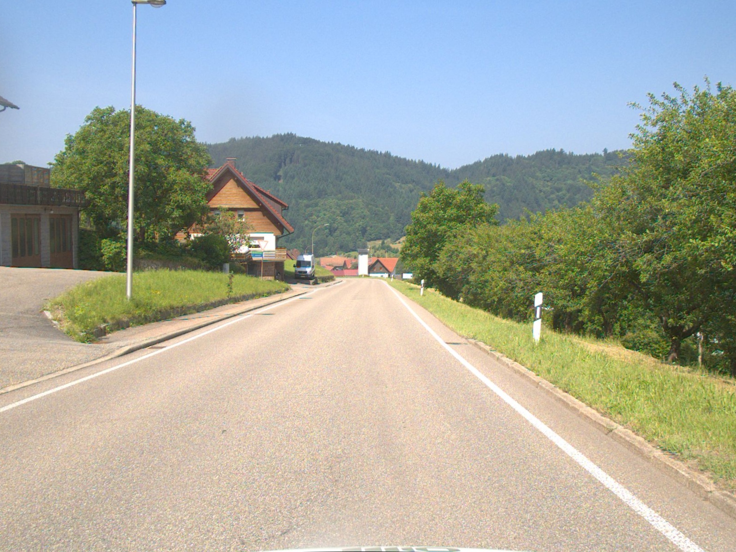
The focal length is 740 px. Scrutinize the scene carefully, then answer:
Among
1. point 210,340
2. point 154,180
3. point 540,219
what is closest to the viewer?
point 210,340

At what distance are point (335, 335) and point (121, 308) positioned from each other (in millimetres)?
5763

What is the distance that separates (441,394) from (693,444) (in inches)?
147

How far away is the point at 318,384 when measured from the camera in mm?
10242

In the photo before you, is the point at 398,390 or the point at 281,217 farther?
the point at 281,217

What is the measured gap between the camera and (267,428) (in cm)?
728

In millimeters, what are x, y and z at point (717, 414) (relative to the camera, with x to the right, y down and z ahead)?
(3174, 1197, 6774)

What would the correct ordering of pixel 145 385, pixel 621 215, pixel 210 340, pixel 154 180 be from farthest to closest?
1. pixel 154 180
2. pixel 621 215
3. pixel 210 340
4. pixel 145 385

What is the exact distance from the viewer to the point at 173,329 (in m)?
18.8

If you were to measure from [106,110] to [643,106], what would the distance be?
46.7 metres

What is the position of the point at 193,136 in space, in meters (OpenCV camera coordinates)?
(-13.08, -9.99, 55.52)

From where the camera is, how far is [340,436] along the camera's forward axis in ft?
22.9

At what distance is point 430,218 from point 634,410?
4899 cm

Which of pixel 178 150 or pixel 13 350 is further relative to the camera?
pixel 178 150

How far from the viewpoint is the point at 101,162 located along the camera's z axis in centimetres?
5113

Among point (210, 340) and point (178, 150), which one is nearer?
point (210, 340)

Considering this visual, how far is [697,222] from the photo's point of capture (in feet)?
39.4

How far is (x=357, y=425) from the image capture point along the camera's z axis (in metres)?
7.52

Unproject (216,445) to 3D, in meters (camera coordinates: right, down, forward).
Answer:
(-1.35, 1.44, 6.62)

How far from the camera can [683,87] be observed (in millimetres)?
14865

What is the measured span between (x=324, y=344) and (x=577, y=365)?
6590 mm

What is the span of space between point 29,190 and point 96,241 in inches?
401

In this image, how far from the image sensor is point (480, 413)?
8321mm
